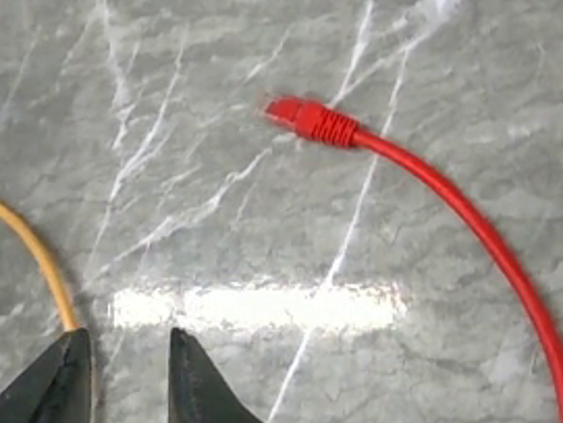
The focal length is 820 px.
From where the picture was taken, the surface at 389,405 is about 301mm away.
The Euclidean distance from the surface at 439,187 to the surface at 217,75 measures 107mm.
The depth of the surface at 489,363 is 293mm.
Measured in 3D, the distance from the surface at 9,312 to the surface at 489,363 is 210mm.
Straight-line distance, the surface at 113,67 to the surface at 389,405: 193mm.
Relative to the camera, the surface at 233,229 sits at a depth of 336mm.
